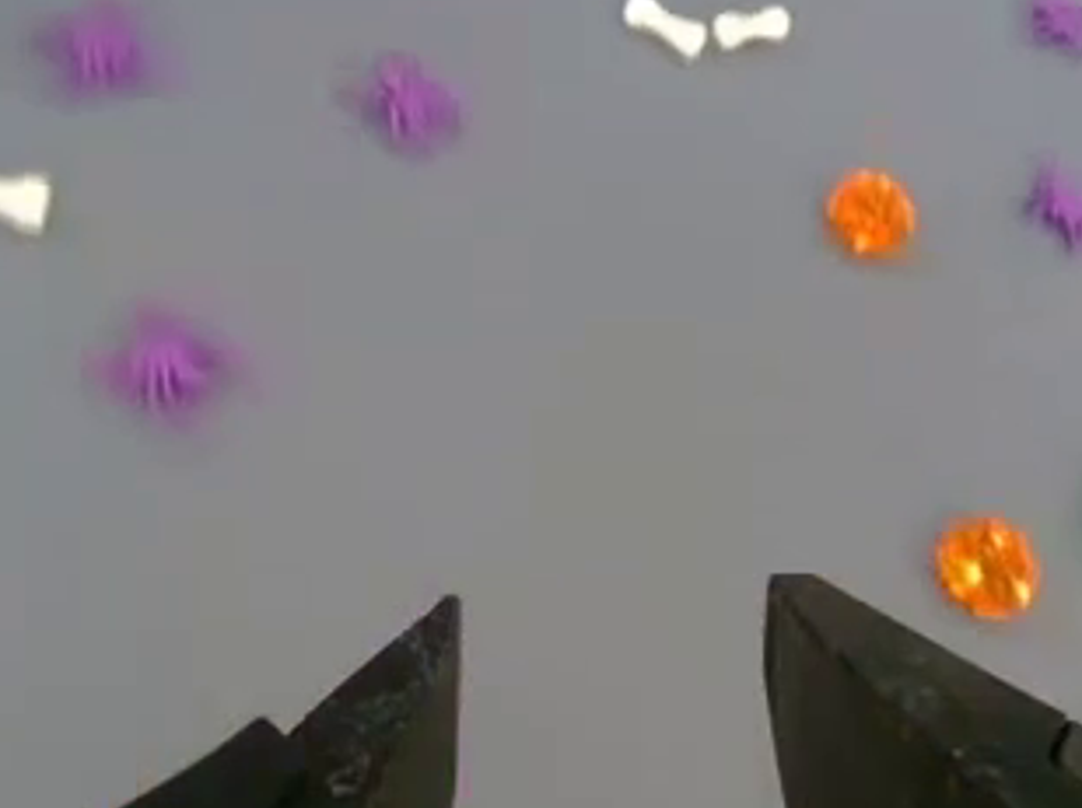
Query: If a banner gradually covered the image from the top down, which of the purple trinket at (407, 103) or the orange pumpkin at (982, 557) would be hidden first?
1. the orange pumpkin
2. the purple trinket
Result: 2.
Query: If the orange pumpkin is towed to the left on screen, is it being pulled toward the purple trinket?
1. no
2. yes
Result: 2.
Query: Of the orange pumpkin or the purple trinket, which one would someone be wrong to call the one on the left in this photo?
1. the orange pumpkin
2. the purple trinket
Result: 1.
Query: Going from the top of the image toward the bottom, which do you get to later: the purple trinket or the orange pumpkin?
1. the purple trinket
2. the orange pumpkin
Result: 2.
